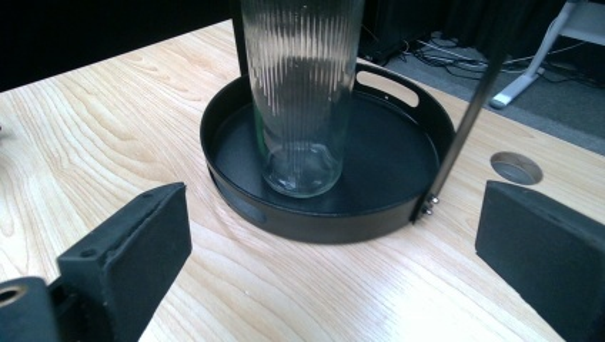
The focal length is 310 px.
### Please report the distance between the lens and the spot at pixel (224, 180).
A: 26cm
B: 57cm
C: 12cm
A

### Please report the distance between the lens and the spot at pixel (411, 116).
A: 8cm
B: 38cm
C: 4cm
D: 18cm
B

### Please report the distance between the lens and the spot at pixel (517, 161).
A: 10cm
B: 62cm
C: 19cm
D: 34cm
D

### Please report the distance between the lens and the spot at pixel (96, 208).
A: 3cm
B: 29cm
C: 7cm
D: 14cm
B

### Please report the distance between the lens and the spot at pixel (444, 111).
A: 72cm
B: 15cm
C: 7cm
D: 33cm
D

